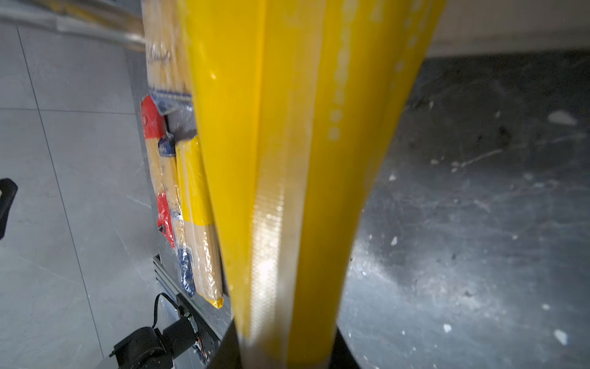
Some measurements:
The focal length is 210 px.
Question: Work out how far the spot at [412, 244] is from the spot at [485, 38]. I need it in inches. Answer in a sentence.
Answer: distance from the spot at [412, 244] to the spot at [485, 38] is roughly 4.7 inches

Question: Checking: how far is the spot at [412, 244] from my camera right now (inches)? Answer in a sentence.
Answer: The picture puts the spot at [412, 244] at a depth of 5.8 inches.

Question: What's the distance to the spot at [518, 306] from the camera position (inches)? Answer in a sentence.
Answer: The z-distance from the camera to the spot at [518, 306] is 4.6 inches.

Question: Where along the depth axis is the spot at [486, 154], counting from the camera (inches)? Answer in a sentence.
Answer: The depth of the spot at [486, 154] is 4.5 inches.

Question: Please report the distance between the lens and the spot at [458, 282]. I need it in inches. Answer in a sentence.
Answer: The camera is separated from the spot at [458, 282] by 5.3 inches.

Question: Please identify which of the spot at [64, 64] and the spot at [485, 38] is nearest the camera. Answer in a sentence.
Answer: The spot at [64, 64] and the spot at [485, 38] differ in depth, and the closer of them is the spot at [485, 38].

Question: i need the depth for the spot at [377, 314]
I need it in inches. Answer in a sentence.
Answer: The depth of the spot at [377, 314] is 6.9 inches.

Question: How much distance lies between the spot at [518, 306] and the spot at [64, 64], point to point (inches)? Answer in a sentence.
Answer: A string stretched from the spot at [518, 306] to the spot at [64, 64] would measure 33.5 inches.

